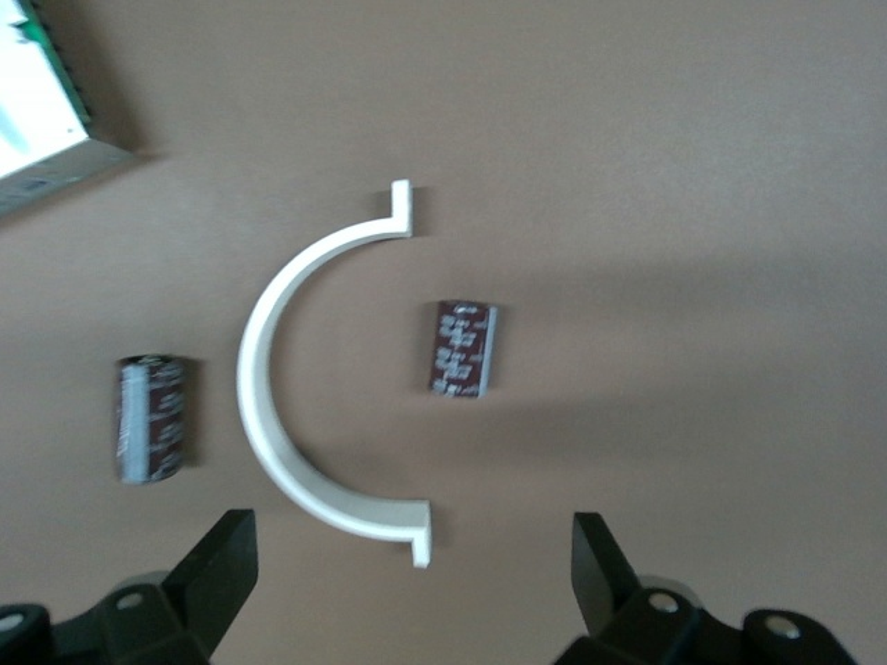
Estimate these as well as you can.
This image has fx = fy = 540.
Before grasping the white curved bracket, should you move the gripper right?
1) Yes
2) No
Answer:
2
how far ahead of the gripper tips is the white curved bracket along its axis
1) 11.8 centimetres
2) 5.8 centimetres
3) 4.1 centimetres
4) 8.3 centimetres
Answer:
1
